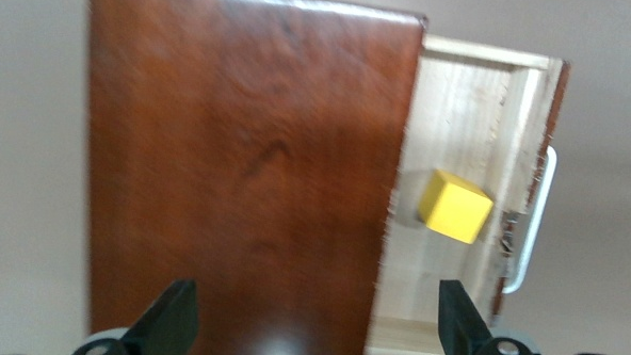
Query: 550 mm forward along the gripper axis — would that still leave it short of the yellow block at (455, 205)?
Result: No
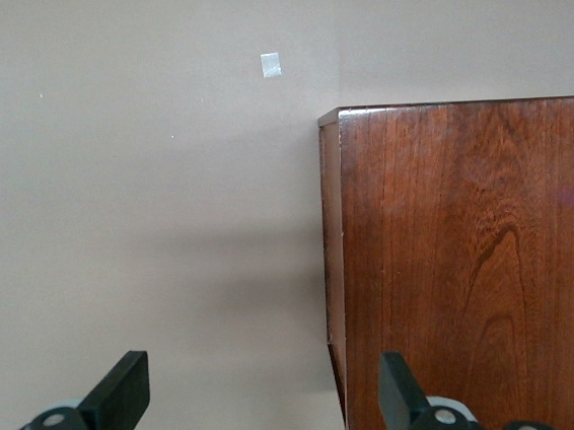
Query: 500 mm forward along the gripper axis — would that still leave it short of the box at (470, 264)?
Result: No
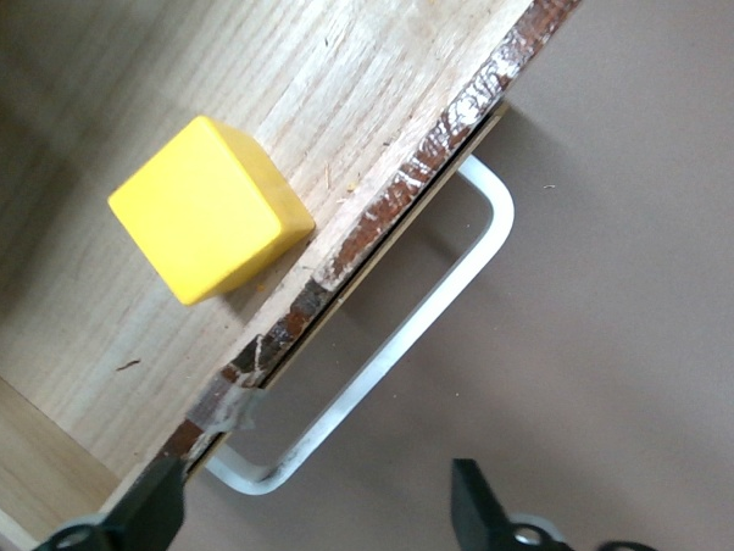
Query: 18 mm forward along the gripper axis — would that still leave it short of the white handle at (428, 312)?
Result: Yes
